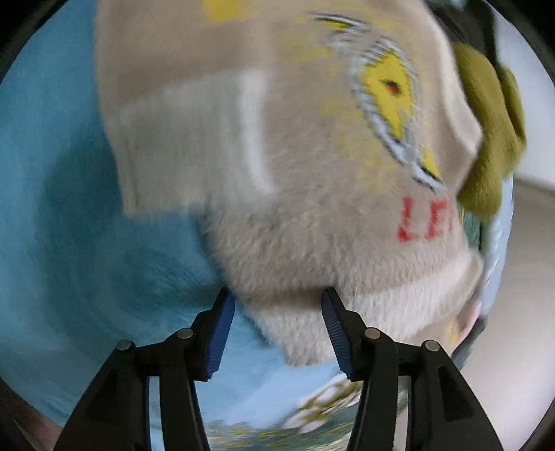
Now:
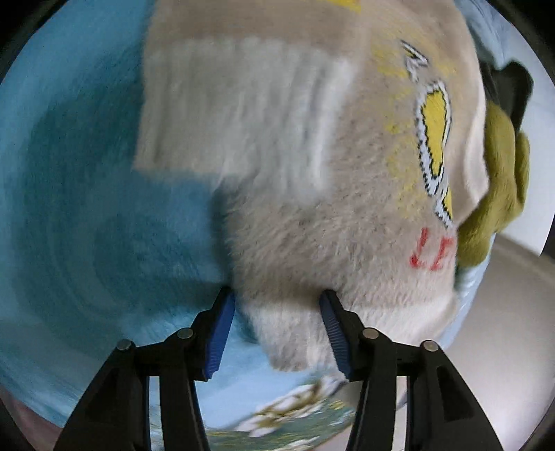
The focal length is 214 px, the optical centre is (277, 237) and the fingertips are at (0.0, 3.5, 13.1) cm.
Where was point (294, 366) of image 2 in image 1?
[307, 361]
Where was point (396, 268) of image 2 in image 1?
[385, 247]
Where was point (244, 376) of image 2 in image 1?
[275, 373]
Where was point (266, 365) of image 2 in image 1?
[284, 363]
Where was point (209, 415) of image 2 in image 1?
[252, 415]
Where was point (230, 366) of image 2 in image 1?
[259, 365]
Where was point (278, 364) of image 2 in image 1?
[292, 362]
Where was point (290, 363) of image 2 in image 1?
[302, 359]
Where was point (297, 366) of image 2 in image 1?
[309, 361]
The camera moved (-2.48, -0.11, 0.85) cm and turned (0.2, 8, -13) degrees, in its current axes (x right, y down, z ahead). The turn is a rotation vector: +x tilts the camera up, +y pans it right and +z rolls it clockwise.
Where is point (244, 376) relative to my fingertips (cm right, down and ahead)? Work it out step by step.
Same point in image 1: (275, 373)
Lens distortion: noticeable, but triangulation still works here
Corrected for the turn = (275, 373) rotated by (-0.2, -8, 13) degrees = (214, 370)
Shift in x = 214 - 244 = -30 px
Pixels from centre = 214 - 277 = -63 px
Depth = (focal length * move right - pixels from centre * move ahead) / shift = (214 * (-2.48) - (-63) * 0.85) / (-30) = (-530.72 - (-53.55)) / (-30) = -477.17 / (-30) = 15.9 cm
Right of the camera ~ -2.9 cm
Down from the camera ~ 12.3 cm
From the fingertips = (right, down, depth) - fingertips = (-2.9, 12.3, 15.9) - (0.0, 3.5, 13.1) = (-2.9, 8.8, 2.8) cm
Between the fingers? no
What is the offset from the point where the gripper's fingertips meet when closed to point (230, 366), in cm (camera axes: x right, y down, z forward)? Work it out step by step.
Same point in image 1: (259, 365)
Lens distortion: noticeable, but triangulation still works here
Corrected for the turn = (259, 365) rotated by (-0.2, -8, 13) degrees = (199, 359)
Shift in x = 199 - 230 = -31 px
Pixels from centre = 199 - 277 = -78 px
Depth = (focal length * move right - pixels from centre * move ahead) / shift = (214 * (-2.48) - (-78) * 0.85) / (-31) = (-530.72 - (-66.3)) / (-31) = -464.42 / (-31) = 15.0 cm
Right of the camera ~ -3.8 cm
Down from the camera ~ 10.6 cm
From the fingertips = (right, down, depth) - fingertips = (-3.8, 10.6, 15.0) - (0.0, 3.5, 13.1) = (-3.8, 7.1, 1.9) cm
Between the fingers? no
